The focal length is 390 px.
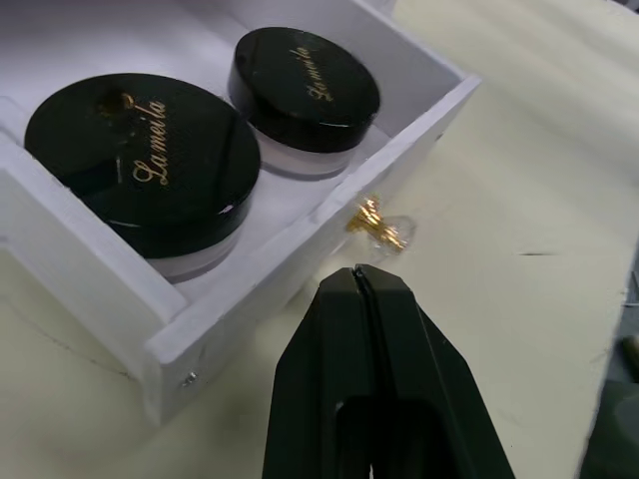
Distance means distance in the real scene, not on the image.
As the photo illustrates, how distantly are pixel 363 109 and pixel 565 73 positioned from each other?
0.923 ft

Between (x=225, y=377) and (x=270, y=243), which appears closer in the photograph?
(x=270, y=243)

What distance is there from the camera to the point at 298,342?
7.0 cm

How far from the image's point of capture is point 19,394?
8.4 cm

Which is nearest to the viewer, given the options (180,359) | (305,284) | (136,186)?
(180,359)

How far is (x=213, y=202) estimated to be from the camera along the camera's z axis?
0.094 meters

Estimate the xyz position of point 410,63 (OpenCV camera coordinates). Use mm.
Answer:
(36, -68, 153)

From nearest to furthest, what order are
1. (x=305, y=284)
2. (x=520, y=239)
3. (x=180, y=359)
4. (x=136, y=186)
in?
(x=180, y=359) < (x=136, y=186) < (x=305, y=284) < (x=520, y=239)

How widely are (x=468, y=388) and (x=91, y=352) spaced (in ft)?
0.277

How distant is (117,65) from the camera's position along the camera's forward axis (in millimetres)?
139

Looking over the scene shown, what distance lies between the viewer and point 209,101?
0.109 metres

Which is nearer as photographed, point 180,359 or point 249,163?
point 180,359

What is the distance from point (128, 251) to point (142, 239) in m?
0.022

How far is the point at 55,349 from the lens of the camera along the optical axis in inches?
3.62

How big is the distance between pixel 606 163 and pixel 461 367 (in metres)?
0.243

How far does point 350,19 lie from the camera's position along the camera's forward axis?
0.511 feet

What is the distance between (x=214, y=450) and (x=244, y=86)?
0.101 meters

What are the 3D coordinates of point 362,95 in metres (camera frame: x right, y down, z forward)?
(0.015, -0.049, 0.136)

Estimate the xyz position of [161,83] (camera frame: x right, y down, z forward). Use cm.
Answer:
(-4.2, -4.2, 10.6)

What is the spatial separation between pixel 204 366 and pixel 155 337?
2.3 centimetres

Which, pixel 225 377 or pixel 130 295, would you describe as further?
pixel 225 377

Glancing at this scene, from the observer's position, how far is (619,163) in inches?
9.66

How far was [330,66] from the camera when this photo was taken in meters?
0.138
